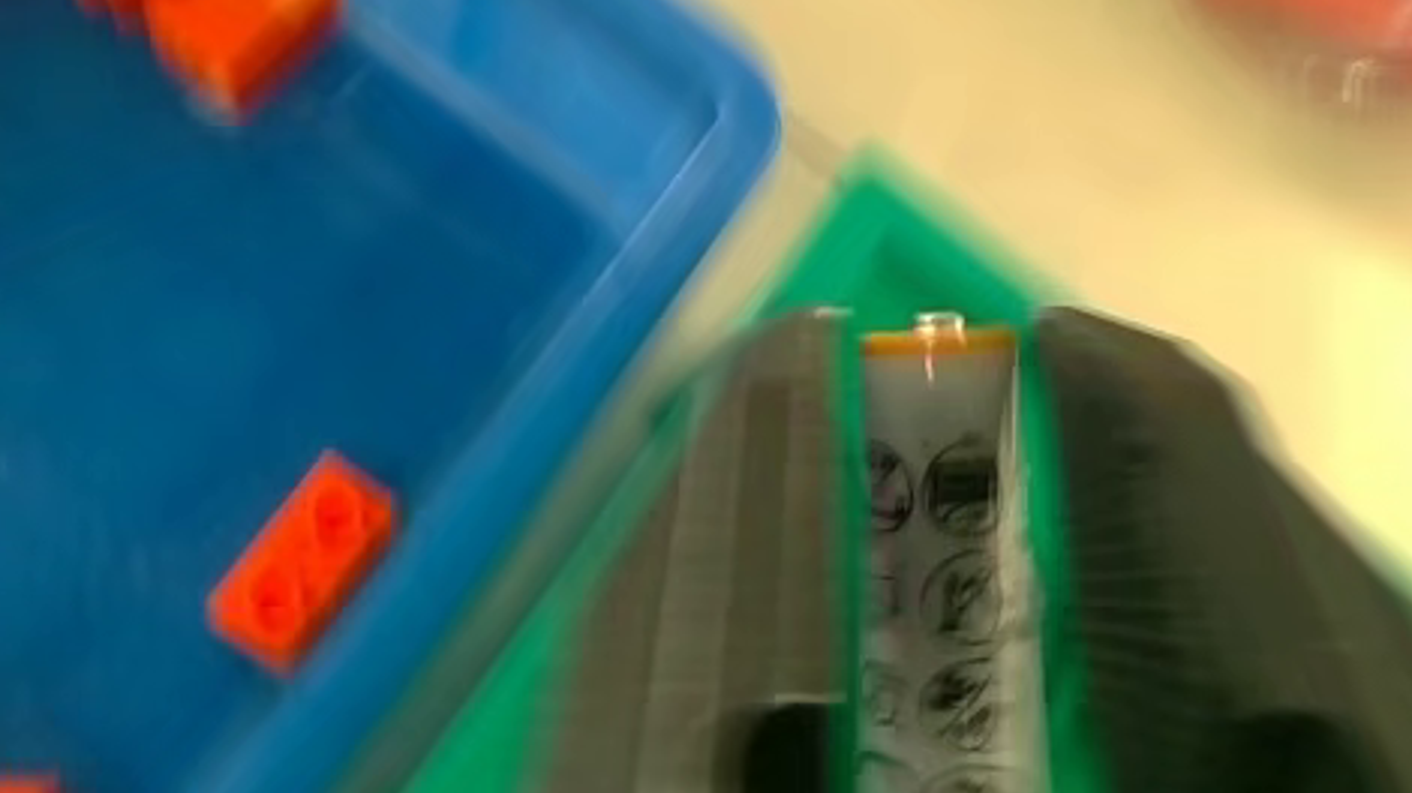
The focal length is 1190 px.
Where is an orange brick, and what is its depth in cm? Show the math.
Position in the image: (289, 584)
Edge pixels: (241, 647), (371, 478)
Size in pixels = sqrt((371 - 241)^2 + (647 - 478)^2) = 213 px
Actual size: about 3.3 cm
Distance from the camera = focal length * actual size / size in pixels = 1190 * 3.3 / 213 = 18.4 cm
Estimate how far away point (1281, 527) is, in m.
0.069
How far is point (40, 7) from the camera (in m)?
0.224
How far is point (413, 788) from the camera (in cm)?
15.3
